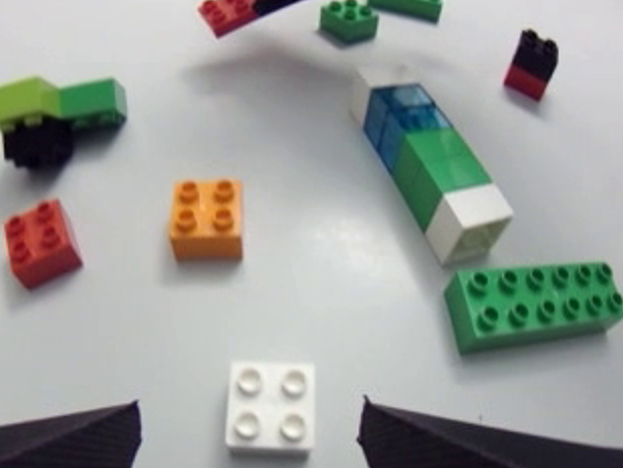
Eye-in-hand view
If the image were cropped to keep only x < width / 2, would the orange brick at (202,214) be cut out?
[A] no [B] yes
A
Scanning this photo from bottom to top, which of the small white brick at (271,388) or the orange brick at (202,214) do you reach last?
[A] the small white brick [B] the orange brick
B
